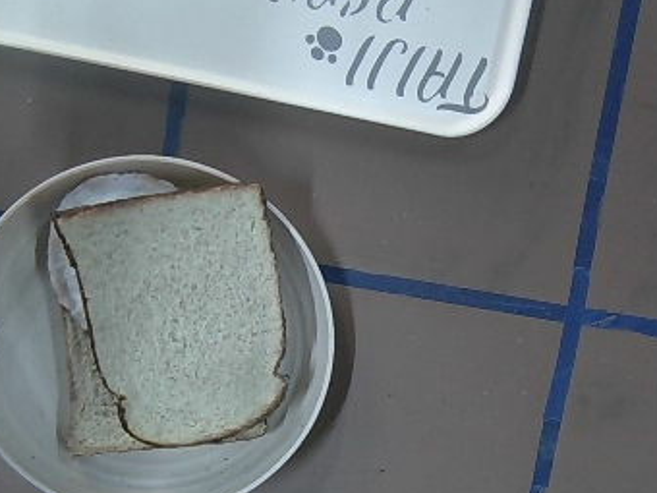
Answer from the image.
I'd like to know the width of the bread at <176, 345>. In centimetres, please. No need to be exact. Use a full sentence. The true width of the bread at <176, 345> is 13 centimetres.
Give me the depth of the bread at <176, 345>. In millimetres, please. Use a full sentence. Relative to the camera, the bread at <176, 345> sits at a depth of 492 millimetres.
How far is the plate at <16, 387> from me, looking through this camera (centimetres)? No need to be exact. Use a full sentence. Looking through the camera, the plate at <16, 387> is about 52 centimetres away.
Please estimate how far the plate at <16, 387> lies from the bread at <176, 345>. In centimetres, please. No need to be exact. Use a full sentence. Going straight from the plate at <16, 387> to the bread at <176, 345> covers 11 centimetres.
